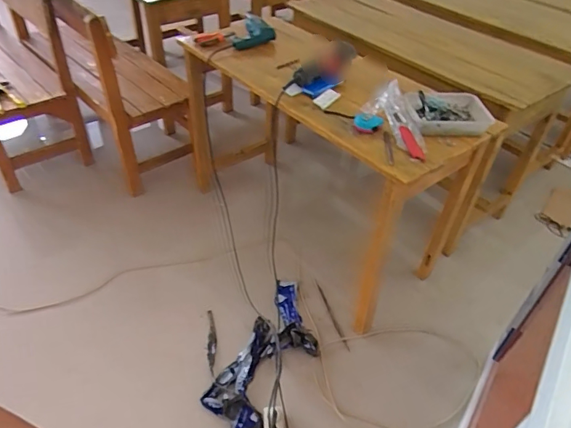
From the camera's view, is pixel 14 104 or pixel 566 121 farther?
pixel 566 121

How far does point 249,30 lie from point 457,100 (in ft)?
2.600

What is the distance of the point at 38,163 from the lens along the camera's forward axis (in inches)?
81.34

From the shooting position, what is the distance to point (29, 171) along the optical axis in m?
2.082

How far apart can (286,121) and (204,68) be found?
31.27 inches

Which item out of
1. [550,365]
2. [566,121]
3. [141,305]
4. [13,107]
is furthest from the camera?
[566,121]

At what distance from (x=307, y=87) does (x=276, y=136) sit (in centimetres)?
101.1

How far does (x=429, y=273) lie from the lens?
68.56 inches

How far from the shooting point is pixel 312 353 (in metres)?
1.475

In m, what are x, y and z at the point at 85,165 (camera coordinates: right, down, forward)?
(-0.955, -0.233, 2.163)

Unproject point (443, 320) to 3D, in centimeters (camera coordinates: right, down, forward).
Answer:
(62.6, 42.1, 176.8)

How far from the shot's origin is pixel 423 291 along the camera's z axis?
1800mm

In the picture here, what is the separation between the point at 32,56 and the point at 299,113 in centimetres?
159.8

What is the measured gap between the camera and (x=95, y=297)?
1.627 m

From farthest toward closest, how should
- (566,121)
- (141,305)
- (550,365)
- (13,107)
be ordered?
(566,121) → (13,107) → (141,305) → (550,365)

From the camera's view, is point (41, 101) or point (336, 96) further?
point (41, 101)

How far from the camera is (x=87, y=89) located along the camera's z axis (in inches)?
73.25

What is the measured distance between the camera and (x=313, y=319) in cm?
161.7

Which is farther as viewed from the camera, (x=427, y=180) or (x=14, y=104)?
(x=14, y=104)

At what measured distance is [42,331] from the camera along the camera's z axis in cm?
153.7

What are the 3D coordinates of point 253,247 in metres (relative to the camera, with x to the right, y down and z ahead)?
(-0.132, 0.137, 1.852)

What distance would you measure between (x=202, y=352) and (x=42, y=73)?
1599 mm

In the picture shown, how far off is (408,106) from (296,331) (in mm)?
802
